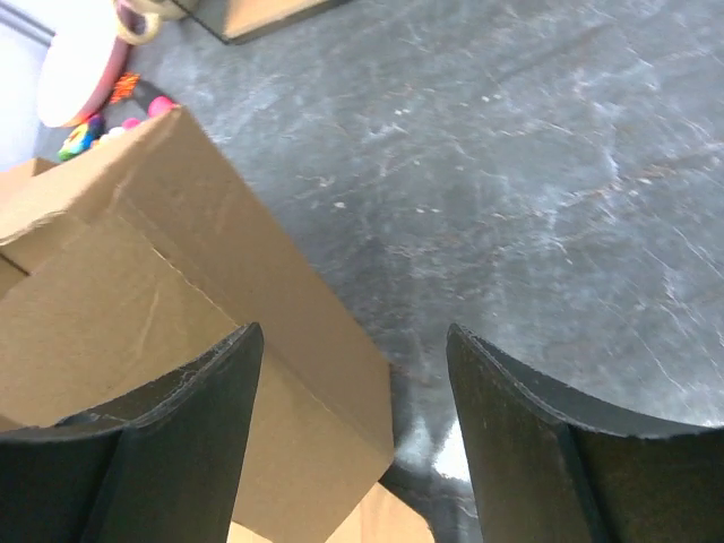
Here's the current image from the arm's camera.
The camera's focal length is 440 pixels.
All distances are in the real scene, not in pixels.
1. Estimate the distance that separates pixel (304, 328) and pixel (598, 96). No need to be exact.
Estimated: 193 millimetres.
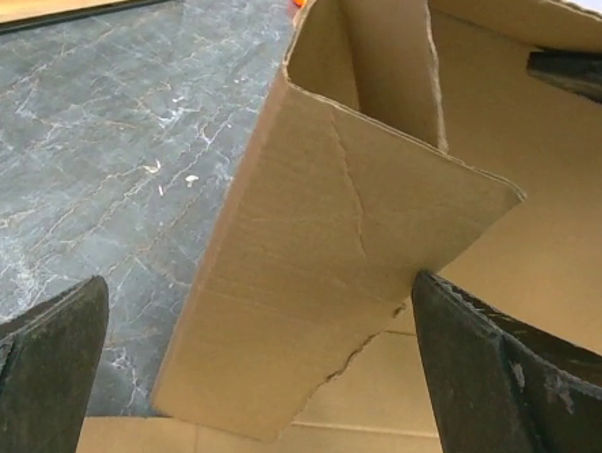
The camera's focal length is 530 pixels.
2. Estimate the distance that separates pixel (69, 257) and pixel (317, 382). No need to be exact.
Estimated: 148 millimetres.
